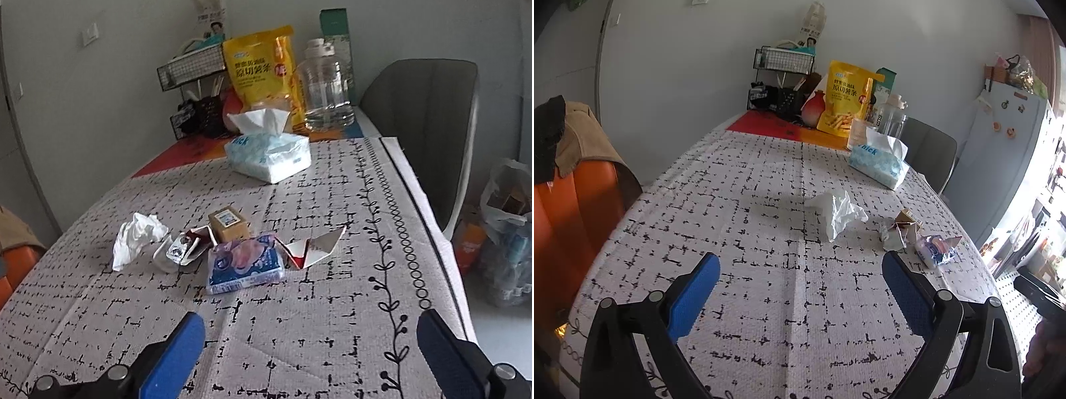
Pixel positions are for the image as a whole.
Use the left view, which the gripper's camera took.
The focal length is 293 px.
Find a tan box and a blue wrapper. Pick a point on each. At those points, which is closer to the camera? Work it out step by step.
Tan box: at (228, 222), depth ≈ 31.7 cm
Blue wrapper: at (244, 264), depth ≈ 26.2 cm
Comparison: 26.2 < 31.7
Closer: blue wrapper
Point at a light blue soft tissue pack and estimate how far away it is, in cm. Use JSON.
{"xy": [269, 153], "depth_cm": 43.5}
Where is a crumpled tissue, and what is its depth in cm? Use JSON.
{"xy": [135, 238], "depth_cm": 33.6}
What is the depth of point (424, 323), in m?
0.10
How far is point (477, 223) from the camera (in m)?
1.03
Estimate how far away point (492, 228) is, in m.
0.97
